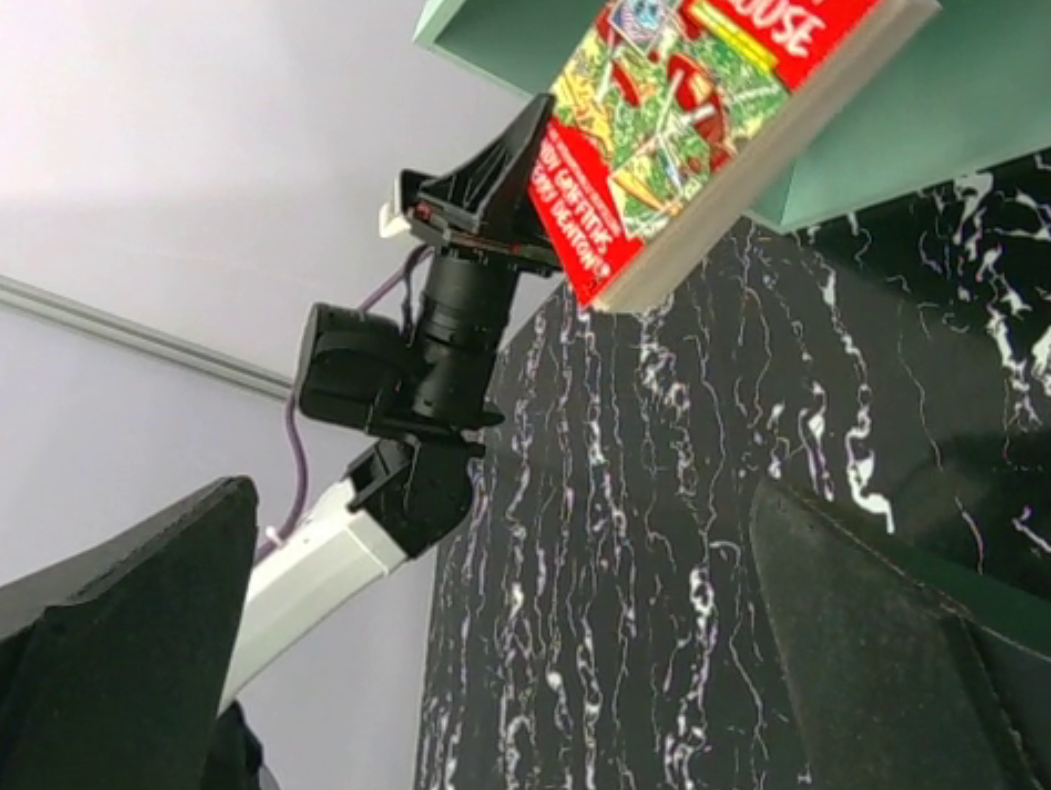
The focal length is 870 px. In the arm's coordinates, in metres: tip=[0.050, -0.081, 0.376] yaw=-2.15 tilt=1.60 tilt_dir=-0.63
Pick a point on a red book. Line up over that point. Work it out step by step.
Red book: at (754, 12)
Where the gripper would land: right of the picture
Offset right in the picture ≈ 0.019 m (measured parallel to the ground, though from here the point appears left of the landing spot)
Offset up in the picture ≈ 0.282 m
Picture right, in the arm's axes = (cos(yaw), sin(yaw)) = (cos(-2.15), sin(-2.15)) = (-0.547, -0.837)
Picture up, in the arm's axes = (-sin(yaw), cos(yaw)) = (0.837, -0.547)
Move = offset right × picture right + offset up × picture up = 0.019 × (-0.547, -0.837) + 0.282 × (0.837, -0.547) = (0.226, -0.170) m
Target = tip + move = (0.050, -0.081) + (0.226, -0.170) = (0.276, -0.251) m
Length of the move = √(0.226² + (-0.170)²) = 0.283 m
Lined up before moving (within 0.02 m)? 0.283 ≥ 0.02, so no
